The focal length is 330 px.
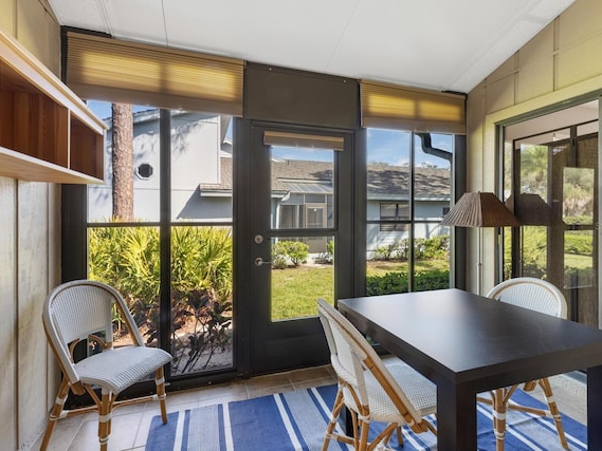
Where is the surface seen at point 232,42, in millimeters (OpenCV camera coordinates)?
(-490, -1302, 2334)

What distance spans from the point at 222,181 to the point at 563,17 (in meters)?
2.74

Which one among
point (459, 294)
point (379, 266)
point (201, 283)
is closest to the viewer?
point (459, 294)

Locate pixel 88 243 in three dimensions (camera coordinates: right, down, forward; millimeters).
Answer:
(-1451, 123, 2231)

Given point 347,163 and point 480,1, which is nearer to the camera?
point 480,1

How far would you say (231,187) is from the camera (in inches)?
99.6

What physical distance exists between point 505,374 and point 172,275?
2101mm

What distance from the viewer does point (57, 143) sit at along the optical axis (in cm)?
137

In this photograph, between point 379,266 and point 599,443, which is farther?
point 379,266

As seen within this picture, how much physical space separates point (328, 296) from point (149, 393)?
1.52 metres

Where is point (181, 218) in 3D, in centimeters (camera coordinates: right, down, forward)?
(-89, -5, 243)

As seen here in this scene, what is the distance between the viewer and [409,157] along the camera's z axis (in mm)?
3043

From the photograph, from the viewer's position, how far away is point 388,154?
2995 mm

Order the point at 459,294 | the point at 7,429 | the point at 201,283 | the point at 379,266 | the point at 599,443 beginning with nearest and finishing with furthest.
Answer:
the point at 599,443 < the point at 7,429 < the point at 459,294 < the point at 201,283 < the point at 379,266

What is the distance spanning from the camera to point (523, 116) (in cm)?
269

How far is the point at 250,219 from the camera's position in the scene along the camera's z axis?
256 cm

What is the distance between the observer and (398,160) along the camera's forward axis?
301 cm

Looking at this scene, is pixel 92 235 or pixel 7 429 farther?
pixel 92 235

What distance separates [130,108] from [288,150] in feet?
3.87

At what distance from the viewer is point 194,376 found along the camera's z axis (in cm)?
244

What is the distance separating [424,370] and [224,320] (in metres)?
1.76

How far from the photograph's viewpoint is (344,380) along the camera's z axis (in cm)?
141

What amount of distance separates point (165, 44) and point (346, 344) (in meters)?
2.30
